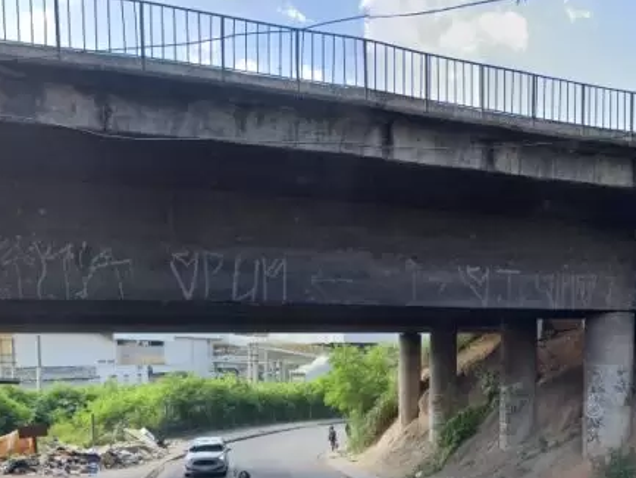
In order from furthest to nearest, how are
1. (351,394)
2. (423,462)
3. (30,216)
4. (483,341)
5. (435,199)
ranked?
1. (351,394)
2. (483,341)
3. (423,462)
4. (435,199)
5. (30,216)

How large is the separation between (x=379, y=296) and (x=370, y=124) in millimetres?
2898

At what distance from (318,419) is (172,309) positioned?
182ft

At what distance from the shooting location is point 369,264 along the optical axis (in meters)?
12.2

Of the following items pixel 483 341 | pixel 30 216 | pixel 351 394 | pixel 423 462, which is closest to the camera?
pixel 30 216

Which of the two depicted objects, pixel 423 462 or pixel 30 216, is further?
pixel 423 462

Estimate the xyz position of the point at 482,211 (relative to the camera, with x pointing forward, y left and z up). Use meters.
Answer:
(13.44, -3.04, 0.51)

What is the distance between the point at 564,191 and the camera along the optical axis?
13.6m

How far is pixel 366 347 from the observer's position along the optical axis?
136 feet

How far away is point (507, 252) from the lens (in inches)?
533

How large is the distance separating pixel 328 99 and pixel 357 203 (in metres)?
2.24

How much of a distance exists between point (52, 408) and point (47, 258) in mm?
45806

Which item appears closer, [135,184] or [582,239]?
[135,184]

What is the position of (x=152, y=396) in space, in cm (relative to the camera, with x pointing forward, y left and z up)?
(5229, 1179, -1120)

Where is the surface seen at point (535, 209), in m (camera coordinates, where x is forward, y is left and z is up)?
(13.86, -4.15, 0.56)

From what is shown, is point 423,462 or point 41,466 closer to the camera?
point 423,462

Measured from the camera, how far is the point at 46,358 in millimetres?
74115

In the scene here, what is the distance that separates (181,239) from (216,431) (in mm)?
47808

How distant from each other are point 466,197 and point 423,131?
2050 mm

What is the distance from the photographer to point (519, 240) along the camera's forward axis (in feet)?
44.9

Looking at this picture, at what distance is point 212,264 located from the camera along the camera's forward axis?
11076 mm

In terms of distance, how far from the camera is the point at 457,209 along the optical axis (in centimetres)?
1320

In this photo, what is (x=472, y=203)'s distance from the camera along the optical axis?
13.3 m
